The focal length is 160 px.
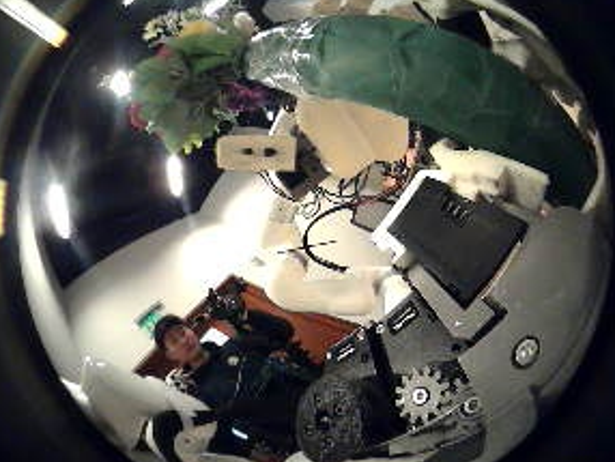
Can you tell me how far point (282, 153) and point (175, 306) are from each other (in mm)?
2060

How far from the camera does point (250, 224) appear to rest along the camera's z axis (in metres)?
2.481

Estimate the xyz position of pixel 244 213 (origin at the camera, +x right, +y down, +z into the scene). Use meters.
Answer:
(-1.047, -0.277, 2.595)

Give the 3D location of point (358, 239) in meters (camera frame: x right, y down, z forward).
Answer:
(0.675, 0.119, 2.124)

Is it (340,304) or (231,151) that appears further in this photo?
(340,304)

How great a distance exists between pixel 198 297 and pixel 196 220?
160.4cm

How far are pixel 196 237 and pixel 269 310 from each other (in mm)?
1612

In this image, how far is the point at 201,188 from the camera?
293.0cm

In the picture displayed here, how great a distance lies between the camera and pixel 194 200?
2.889m

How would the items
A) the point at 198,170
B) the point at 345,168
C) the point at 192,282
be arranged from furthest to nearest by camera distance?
the point at 198,170, the point at 192,282, the point at 345,168

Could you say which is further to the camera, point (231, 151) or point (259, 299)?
point (259, 299)

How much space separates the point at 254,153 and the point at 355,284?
1.223 ft

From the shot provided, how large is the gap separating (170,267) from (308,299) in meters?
2.273

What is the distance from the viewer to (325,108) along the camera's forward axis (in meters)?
0.103

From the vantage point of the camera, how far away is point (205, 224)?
99.11 inches

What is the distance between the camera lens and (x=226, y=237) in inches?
91.05

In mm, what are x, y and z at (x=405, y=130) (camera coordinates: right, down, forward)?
(80, -83, 106)

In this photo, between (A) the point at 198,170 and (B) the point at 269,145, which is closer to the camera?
(B) the point at 269,145

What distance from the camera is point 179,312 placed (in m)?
1.322

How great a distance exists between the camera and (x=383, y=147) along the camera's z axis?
0.397 ft

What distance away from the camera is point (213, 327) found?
1448 mm

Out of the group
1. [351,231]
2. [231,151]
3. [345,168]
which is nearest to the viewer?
[231,151]

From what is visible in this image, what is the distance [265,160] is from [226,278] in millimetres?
2025
